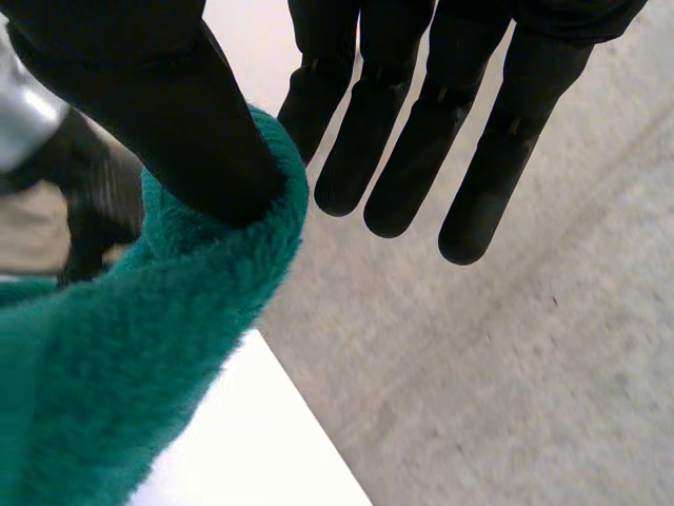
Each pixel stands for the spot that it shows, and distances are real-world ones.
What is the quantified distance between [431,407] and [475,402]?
69 millimetres

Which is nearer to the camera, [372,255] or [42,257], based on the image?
[42,257]

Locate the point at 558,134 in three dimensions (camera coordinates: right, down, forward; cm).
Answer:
(36.7, -18.8, 67.1)

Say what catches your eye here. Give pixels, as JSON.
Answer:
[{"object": "green towel", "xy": [106, 401]}]

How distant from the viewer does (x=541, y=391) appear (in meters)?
0.591

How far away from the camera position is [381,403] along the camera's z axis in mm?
695

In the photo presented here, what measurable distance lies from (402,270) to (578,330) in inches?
11.18

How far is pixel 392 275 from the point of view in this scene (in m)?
0.747

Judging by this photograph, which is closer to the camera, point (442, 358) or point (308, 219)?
point (442, 358)

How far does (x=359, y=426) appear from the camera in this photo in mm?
702

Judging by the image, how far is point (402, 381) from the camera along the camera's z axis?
688 millimetres

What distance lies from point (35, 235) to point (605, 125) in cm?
81.4

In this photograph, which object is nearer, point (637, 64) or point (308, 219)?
point (637, 64)

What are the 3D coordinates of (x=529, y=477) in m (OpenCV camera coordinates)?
(0.272, 0.316, 0.570)

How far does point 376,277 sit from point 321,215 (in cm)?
18.5

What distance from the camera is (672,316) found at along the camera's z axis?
54.3 centimetres

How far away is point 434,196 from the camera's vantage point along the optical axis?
0.748 m

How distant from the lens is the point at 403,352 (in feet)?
2.297
